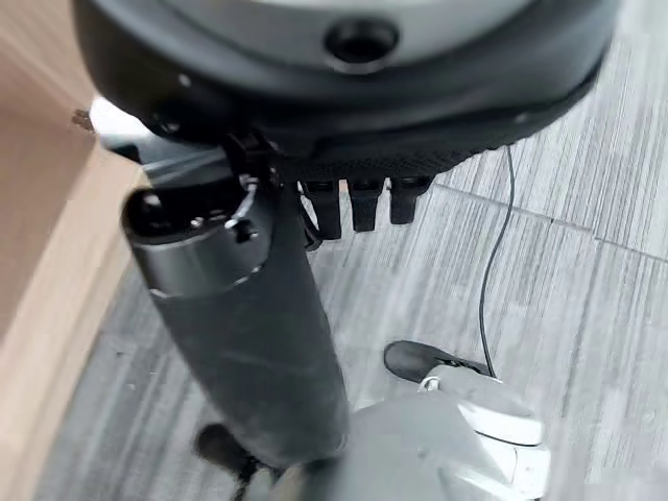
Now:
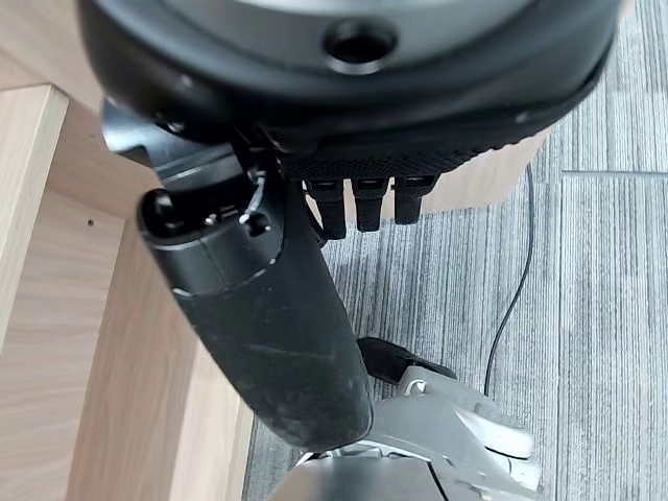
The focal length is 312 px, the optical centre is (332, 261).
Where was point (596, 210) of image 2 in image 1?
[451, 225]
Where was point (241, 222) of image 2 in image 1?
moved
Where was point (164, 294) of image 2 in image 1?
[16, 195]
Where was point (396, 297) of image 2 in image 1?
hidden
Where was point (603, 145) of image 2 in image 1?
[474, 172]
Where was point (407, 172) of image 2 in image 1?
on the gripper
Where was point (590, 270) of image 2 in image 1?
[430, 274]
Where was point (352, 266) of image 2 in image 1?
hidden
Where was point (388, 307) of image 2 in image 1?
hidden
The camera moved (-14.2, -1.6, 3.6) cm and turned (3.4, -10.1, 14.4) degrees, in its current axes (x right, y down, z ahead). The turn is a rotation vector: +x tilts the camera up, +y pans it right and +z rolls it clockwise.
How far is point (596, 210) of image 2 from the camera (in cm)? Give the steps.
Match in image 1: (451, 225)
Lens distortion: small
With the camera's turn undone = (451, 225) rotated by (-3.4, 10.1, -14.4) degrees = (505, 203)
Disparity in x = 505 - 596 = -91 px
Pixels from centre = 505 - 332 = 173 px
Depth = (focal length * move right - pixels from centre * move ahead) / disparity = (312 * (-14.2) - 173 * 3.6) / (-91) = (-4430.4 - 622.8) / (-91) = -5053.2 / (-91) = 55.5 cm
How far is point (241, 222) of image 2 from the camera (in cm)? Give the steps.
Match in image 1: it moved, so can't triangulate
Depth by eye: about 6.3 cm
